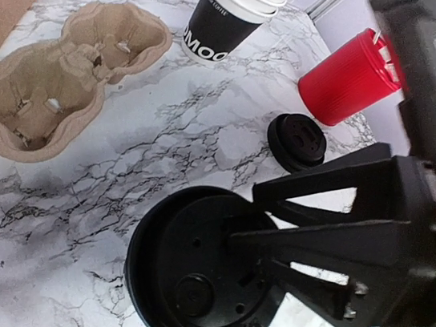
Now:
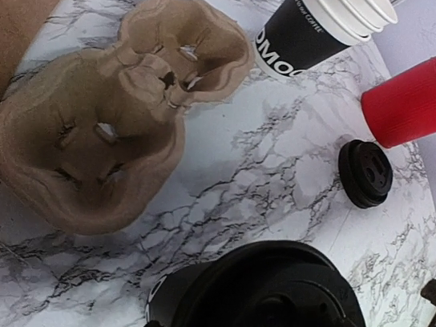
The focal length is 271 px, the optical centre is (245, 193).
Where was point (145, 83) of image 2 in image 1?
[77, 62]
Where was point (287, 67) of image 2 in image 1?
[208, 52]
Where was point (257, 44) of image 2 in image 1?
[184, 37]
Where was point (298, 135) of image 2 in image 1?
[223, 109]
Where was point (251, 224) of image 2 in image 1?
[171, 178]
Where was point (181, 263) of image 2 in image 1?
[105, 205]
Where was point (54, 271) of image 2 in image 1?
[2, 207]
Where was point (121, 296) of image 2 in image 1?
[52, 230]
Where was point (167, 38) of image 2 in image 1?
[107, 37]
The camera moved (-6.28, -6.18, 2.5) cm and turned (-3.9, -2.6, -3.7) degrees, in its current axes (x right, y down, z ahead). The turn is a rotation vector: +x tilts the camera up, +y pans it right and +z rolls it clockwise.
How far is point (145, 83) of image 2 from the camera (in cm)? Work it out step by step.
Same point in image 1: (77, 62)
Lens distortion: too large to triangulate
Estimated depth ≈ 15.2 cm
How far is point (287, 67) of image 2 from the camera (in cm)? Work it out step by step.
Same point in image 1: (208, 52)
Lens distortion: too large to triangulate
Estimated depth ≈ 26.0 cm
